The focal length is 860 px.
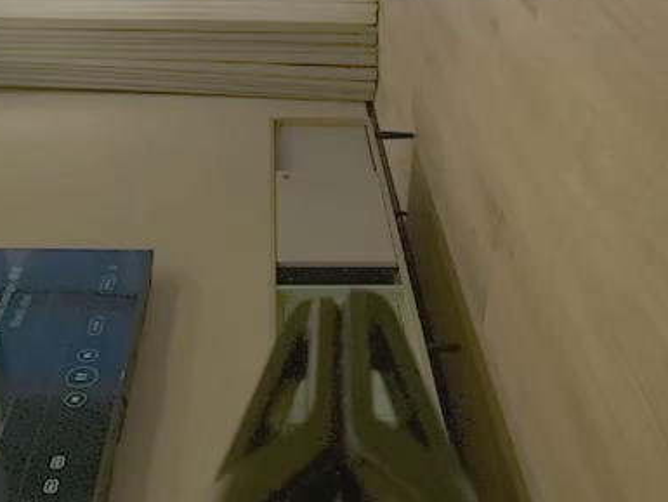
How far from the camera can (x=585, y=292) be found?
1423 millimetres

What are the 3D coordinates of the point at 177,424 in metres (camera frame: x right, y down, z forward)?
(-0.397, 0.441, 2.241)

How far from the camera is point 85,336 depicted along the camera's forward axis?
2.434 metres

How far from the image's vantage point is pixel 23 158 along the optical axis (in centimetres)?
355.4

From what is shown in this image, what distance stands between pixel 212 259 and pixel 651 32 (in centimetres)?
197.4

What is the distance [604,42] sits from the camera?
4.292 feet

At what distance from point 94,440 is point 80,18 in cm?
251.5

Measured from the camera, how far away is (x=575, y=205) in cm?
146.1

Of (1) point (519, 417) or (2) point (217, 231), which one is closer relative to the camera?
(1) point (519, 417)

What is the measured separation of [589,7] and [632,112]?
9.80 inches

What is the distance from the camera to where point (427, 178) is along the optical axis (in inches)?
109.94

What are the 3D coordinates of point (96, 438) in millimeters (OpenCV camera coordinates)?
(-568, 447, 2104)

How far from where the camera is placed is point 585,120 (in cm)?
139.7

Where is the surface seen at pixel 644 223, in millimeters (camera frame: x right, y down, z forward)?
(428, -38, 1189)

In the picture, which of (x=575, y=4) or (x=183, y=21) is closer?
(x=575, y=4)

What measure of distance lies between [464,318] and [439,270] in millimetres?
300

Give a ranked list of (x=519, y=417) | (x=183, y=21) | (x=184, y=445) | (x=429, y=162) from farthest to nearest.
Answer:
(x=183, y=21)
(x=429, y=162)
(x=184, y=445)
(x=519, y=417)

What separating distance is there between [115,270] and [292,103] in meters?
1.597

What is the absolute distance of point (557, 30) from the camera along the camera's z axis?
1508 mm

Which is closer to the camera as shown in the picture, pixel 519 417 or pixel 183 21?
pixel 519 417

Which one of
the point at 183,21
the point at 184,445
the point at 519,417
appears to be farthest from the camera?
the point at 183,21

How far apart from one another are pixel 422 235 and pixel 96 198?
4.194ft

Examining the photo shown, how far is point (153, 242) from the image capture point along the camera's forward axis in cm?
300.6
